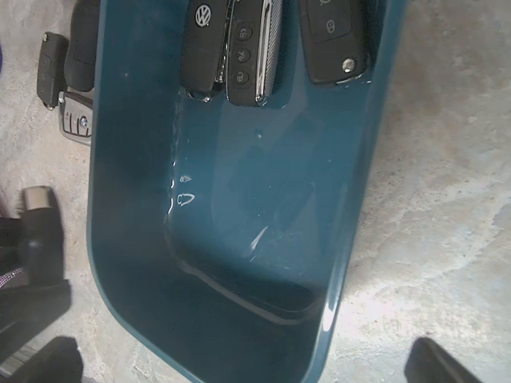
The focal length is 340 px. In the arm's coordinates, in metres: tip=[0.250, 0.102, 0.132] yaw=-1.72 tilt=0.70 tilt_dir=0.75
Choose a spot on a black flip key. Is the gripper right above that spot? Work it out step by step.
Black flip key: pixel (208, 9)
Where the gripper would land: (357, 242)
Error right in the picture ≈ -0.089 m
Error up in the picture ≈ 0.132 m
Picture right, in the arm's axes = (cos(yaw), sin(yaw)) = (cos(-1.72), sin(-1.72)) = (-0.149, -0.989)
Picture up, in the arm's axes = (-sin(yaw), cos(yaw)) = (0.989, -0.149)
Move = error right × picture right + error up × picture up = -0.089 × (-0.149, -0.989) + 0.132 × (0.989, -0.149) = (0.144, 0.068) m
Target = tip + move = (0.250, 0.102) + (0.144, 0.068) = (0.394, 0.170) m
Length of the move = √(0.144² + 0.068²) = 0.159 m
Lined up (within 0.02 m)? 0.159 ≥ 0.02, so no
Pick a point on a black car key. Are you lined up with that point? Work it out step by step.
Black car key: pixel (330, 3)
Where the gripper would land: (357, 242)
Error right in the picture ≈ -0.010 m
Error up in the picture ≈ 0.121 m
Picture right, in the arm's axes = (cos(yaw), sin(yaw)) = (cos(-1.72), sin(-1.72)) = (-0.149, -0.989)
Picture up, in the arm's axes = (-sin(yaw), cos(yaw)) = (0.989, -0.149)
Move = error right × picture right + error up × picture up = -0.010 × (-0.149, -0.989) + 0.121 × (0.989, -0.149) = (0.121, -0.008) m
Target = tip + move = (0.250, 0.102) + (0.121, -0.008) = (0.371, 0.094) m
Length of the move = √(0.121² + (-0.008)²) = 0.121 m
Lined up (within 0.02 m)? 0.121 ≥ 0.02, so no
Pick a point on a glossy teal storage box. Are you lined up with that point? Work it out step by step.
Glossy teal storage box: pixel (225, 190)
Where the gripper would land: (357, 242)
Error right in the picture ≈ -0.091 m
Error up in the picture ≈ 0.021 m
Picture right, in the arm's axes = (cos(yaw), sin(yaw)) = (cos(-1.72), sin(-1.72)) = (-0.149, -0.989)
Picture up, in the arm's axes = (-sin(yaw), cos(yaw)) = (0.989, -0.149)
Move = error right × picture right + error up × picture up = -0.091 × (-0.149, -0.989) + 0.021 × (0.989, -0.149) = (0.034, 0.087) m
Target = tip + move = (0.250, 0.102) + (0.034, 0.087) = (0.284, 0.189) m
Length of the move = √(0.034² + 0.087²) = 0.093 m
Lined up (within 0.02 m)? 0.093 ≥ 0.02, so no
